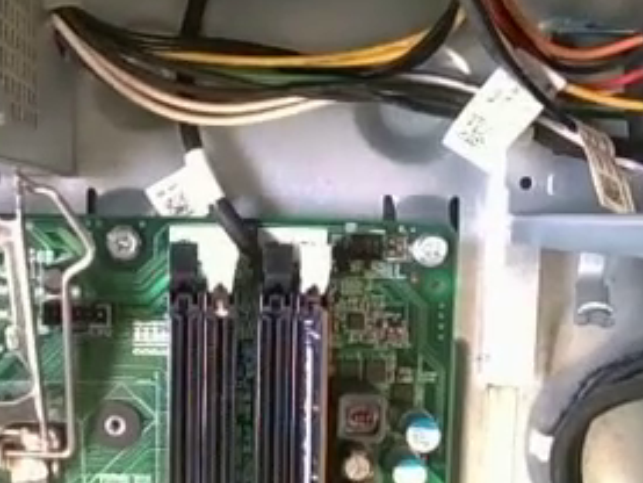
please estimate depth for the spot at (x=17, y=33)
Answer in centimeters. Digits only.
16.6
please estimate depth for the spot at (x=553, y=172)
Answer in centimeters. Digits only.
22.6
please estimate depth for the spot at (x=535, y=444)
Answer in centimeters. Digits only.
23.9
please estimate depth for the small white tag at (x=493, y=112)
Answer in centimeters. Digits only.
19.5
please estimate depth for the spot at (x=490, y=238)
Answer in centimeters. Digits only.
22.8
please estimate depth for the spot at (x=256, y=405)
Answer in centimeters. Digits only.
21.1
